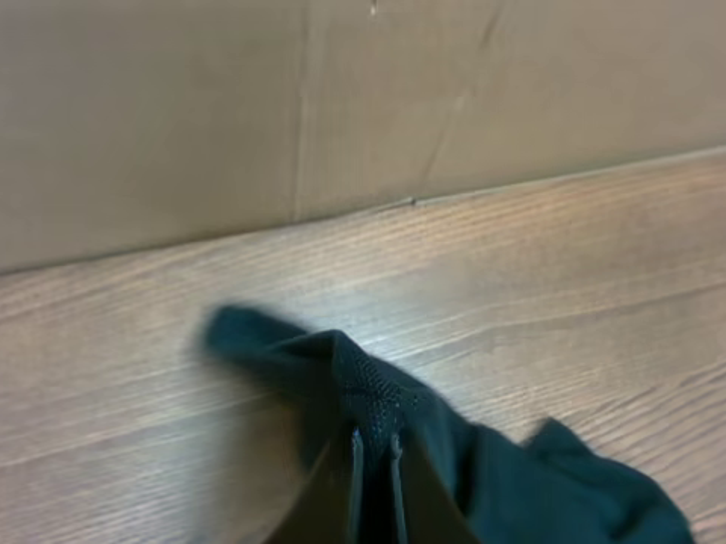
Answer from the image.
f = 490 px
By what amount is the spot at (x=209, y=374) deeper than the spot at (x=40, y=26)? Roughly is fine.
180 mm
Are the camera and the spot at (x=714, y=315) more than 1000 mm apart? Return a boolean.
false
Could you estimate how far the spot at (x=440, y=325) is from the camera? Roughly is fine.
490 mm
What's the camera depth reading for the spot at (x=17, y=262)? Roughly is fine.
439 mm
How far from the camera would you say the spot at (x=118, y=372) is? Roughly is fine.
427 mm
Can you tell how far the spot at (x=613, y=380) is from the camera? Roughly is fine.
493 mm
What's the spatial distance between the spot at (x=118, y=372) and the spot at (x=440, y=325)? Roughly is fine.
296 mm
